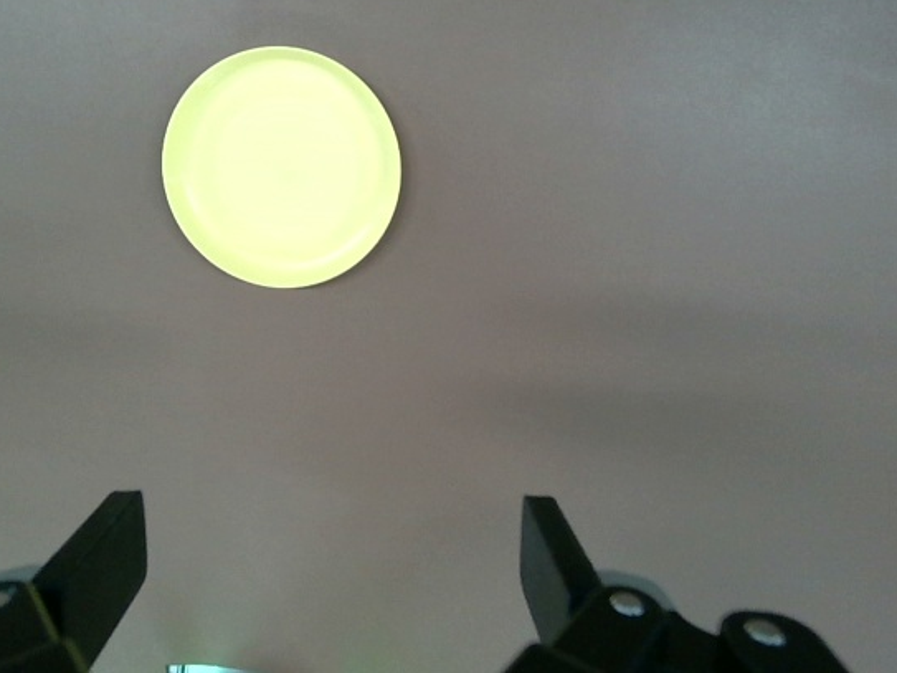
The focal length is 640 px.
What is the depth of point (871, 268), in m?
0.52
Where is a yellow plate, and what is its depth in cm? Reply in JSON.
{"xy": [281, 156], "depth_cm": 50.8}
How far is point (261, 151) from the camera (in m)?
0.51
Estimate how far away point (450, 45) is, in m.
0.49
